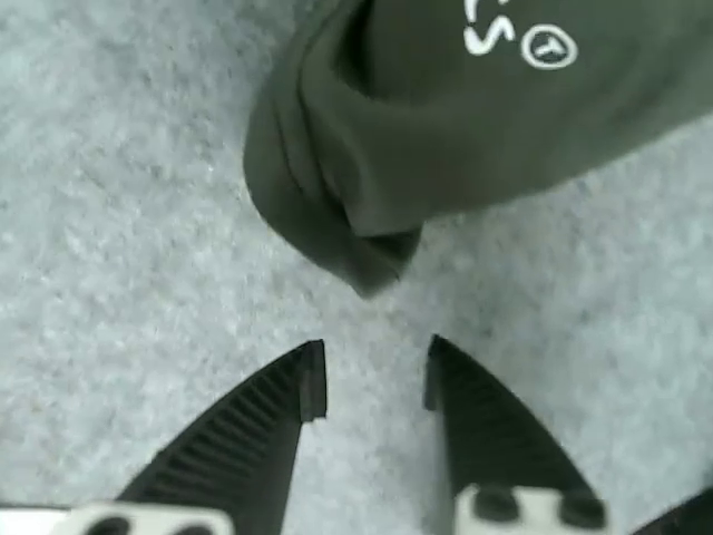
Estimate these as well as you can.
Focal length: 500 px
Input: From this vantage point, how far off is the spot at pixel (694, 360)? Use centimeters. Roughly is fine. Digits only.
Output: 20
Input: Which of the two, the spot at pixel (536, 441) or the spot at pixel (578, 349), is further from the camera?
Output: spot at pixel (578, 349)
Input: is the spot at pixel (653, 235) behind the spot at pixel (499, 394) depth-wise
Output: yes
Input: For this image, is the camera closer to the spot at pixel (399, 495) or not, when compared with the spot at pixel (227, 94)?
Output: no
Input: What's the spatial distance between the spot at pixel (653, 235) and the spot at pixel (399, 495)? Use centimeters. Roughly is fine. Digits only.
Output: 15
